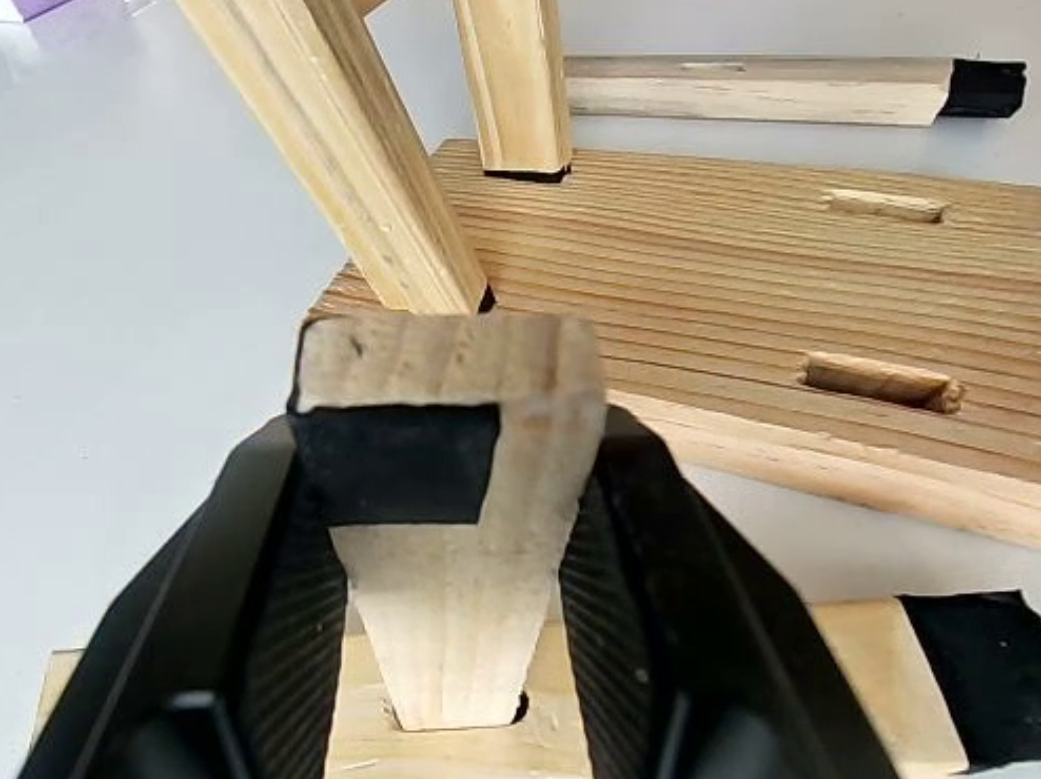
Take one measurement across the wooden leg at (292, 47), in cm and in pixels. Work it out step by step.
Physical size ≈ 3.3 cm
Edges: (238, 85), (352, 7)
Size in the image = √((352 - 238)² + (85 - 7)²) = 138 px
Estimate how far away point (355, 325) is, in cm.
6.9
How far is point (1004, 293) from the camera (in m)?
0.195
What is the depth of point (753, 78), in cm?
30.8
